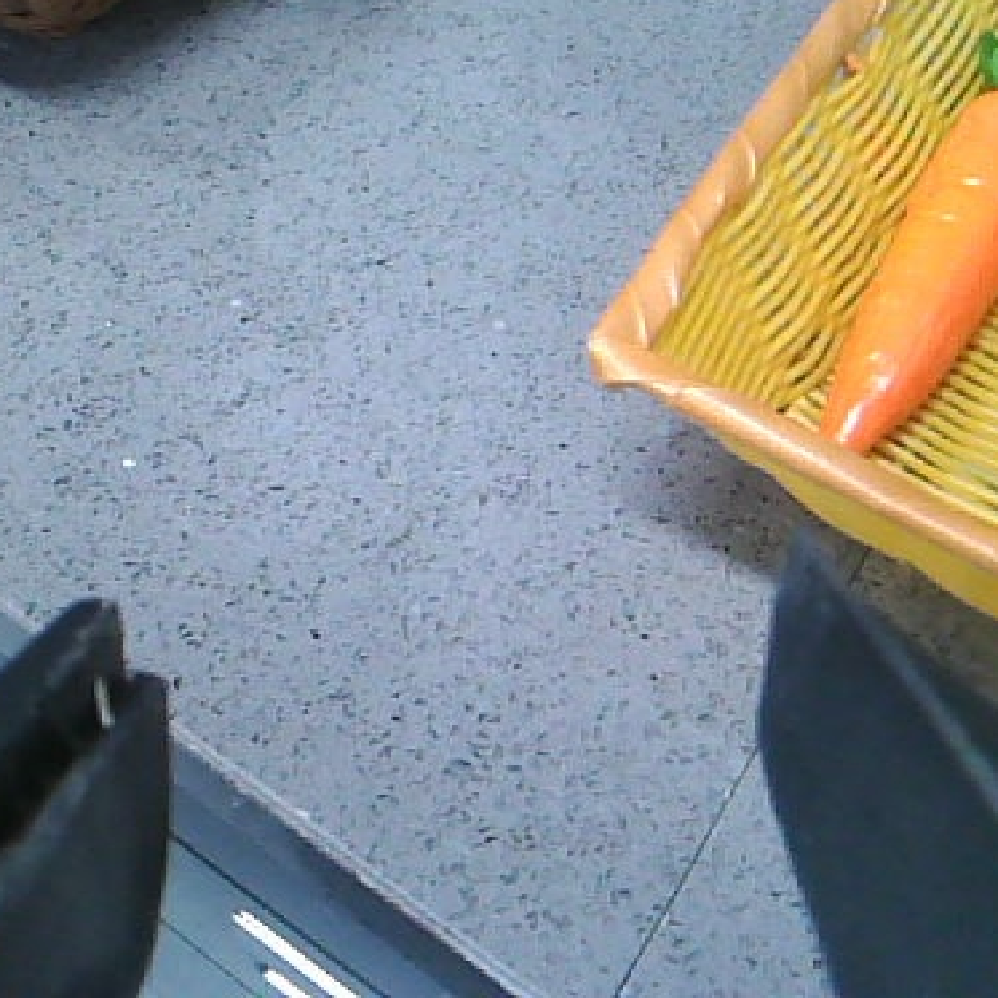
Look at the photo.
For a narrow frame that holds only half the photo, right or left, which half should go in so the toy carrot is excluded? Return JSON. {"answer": "left"}
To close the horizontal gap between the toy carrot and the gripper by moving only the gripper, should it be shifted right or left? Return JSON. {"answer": "right"}
